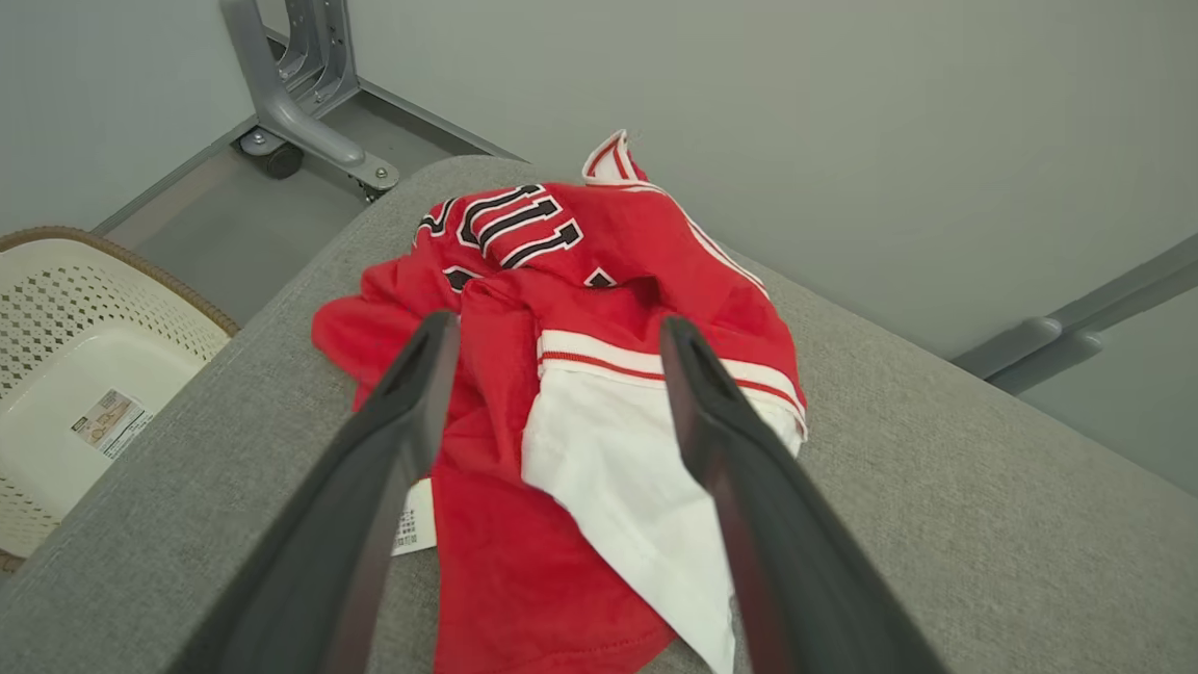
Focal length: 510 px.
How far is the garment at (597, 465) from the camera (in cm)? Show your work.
True size ≈ 20.5 cm
Endpoints: (499, 190), (662, 647)
Apparent size = sqrt((662 - 499)^2 + (647 - 190)^2) = 485 px
Depth = focal length * true size / apparent size = 510 * 20.5 / 485 = 21.6 cm
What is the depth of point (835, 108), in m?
0.420
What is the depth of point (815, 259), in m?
0.565
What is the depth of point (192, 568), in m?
0.191
